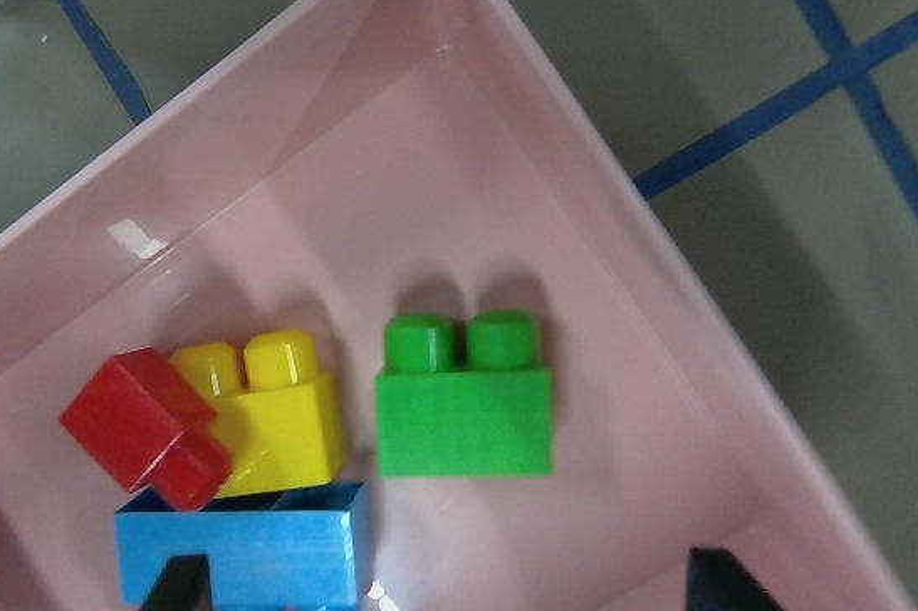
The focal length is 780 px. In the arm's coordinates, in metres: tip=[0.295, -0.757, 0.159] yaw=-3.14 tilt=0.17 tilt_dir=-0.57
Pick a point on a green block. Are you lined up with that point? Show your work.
Green block: pixel (455, 415)
Spot straight below the gripper: (469, 444)
Offset right in the picture ≈ -0.005 m
Offset up in the picture ≈ 0.010 m
Picture right, in the arm's axes = (cos(yaw), sin(yaw)) = (cos(-3.14), sin(-3.14)) = (-1.000, -0.002)
Picture up, in the arm's axes = (-sin(yaw), cos(yaw)) = (0.002, -1.000)
Move = offset right × picture right + offset up × picture up = -0.005 × (-1.000, -0.002) + 0.010 × (0.002, -1.000) = (0.005, -0.010) m
New position = tip + move = (0.295, -0.757) + (0.005, -0.010) = (0.300, -0.767) m
Distance to move = √(0.005² + (-0.010)²) = 0.011 m
Lined up (within 0.02 m)? 0.011 < 0.02, so yes
